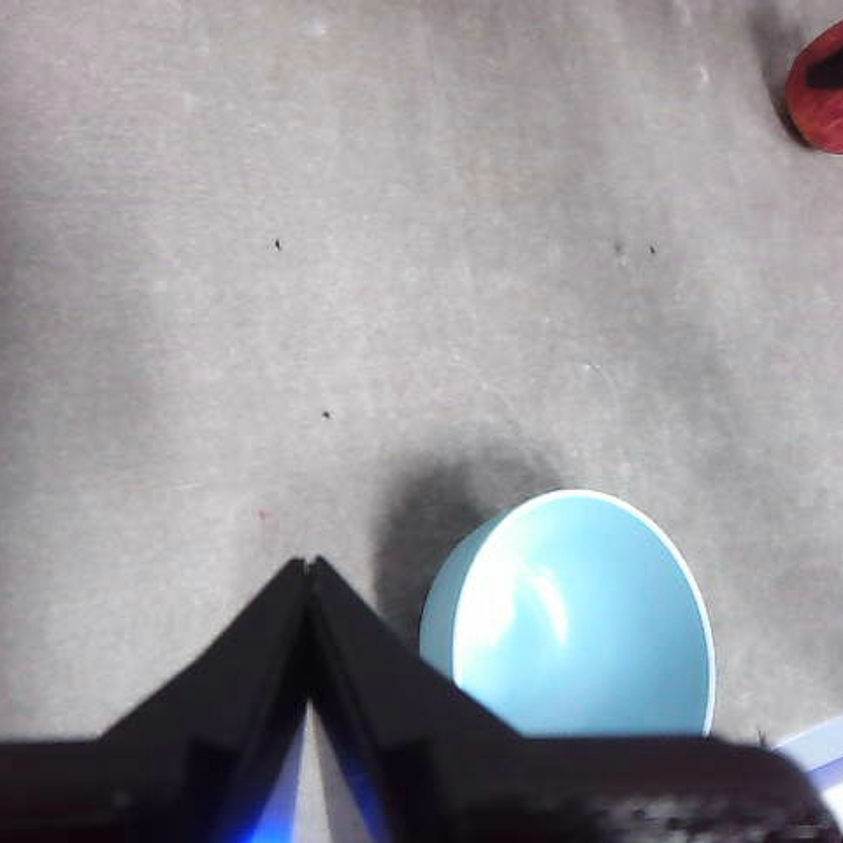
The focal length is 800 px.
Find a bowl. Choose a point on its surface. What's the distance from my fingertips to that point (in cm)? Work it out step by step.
Where the fingertips would meet: at (312, 614), depth ~ 12.3 cm
Bowl: at (569, 615), depth ~ 34.8 cm
Forward = object depth - fingertip depth = 34.8 - 12.3 = 22.5 cm
Right of the fingertips ~ 11.4 cm
Down from the fingertips ~ 5.4 cm
Straight-line distance = sqrt(forward**2 + right**2 + down**2) = sqrt(22.5**2 + 11.4**2 + 5.4**2) = 25.8 cm
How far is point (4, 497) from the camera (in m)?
0.27
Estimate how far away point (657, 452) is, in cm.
39.8
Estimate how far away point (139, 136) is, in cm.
31.3
